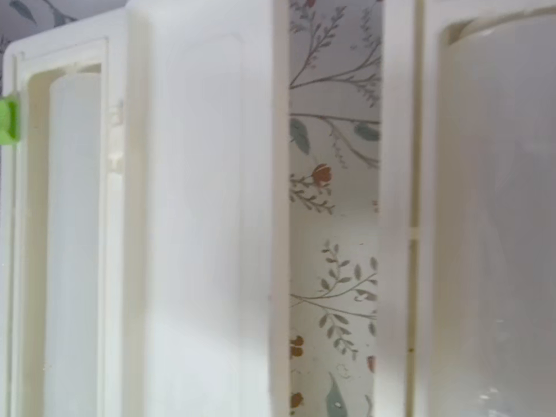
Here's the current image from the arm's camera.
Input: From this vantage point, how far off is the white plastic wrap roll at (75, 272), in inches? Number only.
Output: 7.6
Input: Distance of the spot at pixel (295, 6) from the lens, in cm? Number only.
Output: 24.5
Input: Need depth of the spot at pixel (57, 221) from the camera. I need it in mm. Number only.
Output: 200
